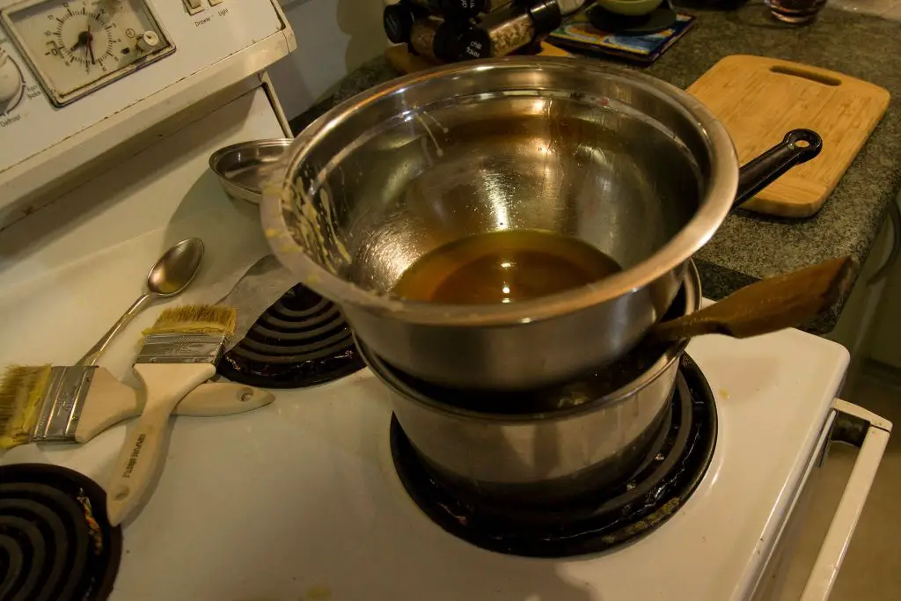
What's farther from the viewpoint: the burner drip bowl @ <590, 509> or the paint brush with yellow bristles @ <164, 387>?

The paint brush with yellow bristles.

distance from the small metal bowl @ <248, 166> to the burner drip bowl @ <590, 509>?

About 43.0 cm.

